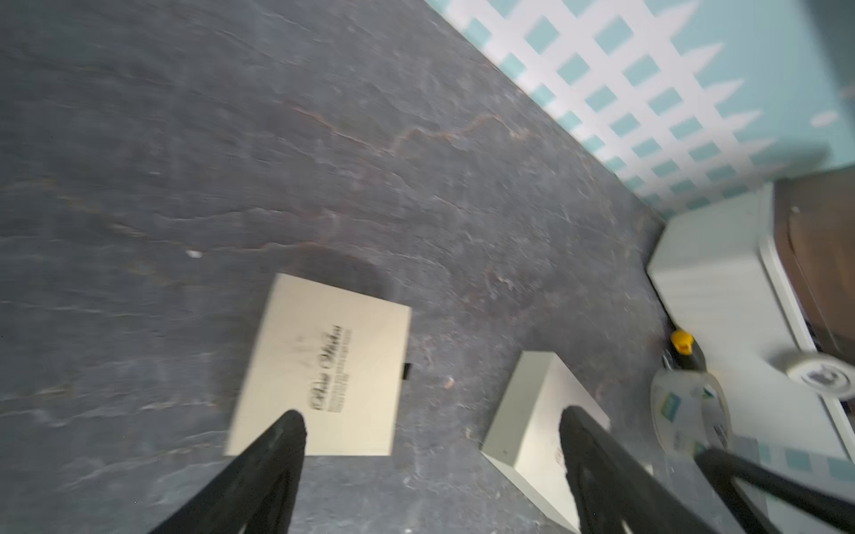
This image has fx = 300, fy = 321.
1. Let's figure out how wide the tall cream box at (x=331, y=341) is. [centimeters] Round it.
8 cm.
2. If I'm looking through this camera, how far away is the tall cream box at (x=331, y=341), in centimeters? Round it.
16 cm.
